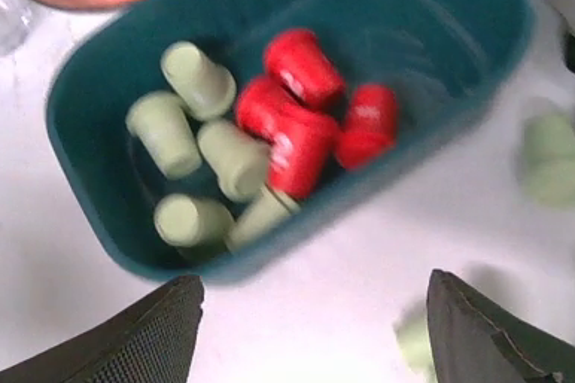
Query: To put the paper cup at (155, 119) dead centre, is aiming the camera a bit more to the right the correct fix?
[a] yes
[b] no
Result: b
Query: Moving the paper cup at (155, 119) the greatest distance sideways to touch a side border, which border, left or right, would it touch?
[a] left
[b] right
Result: b
Query: Within the frame, could more equal-width items be lined up side by side to the right of the teal storage basket at (414, 6) than to its left?
[a] yes
[b] no
Result: b
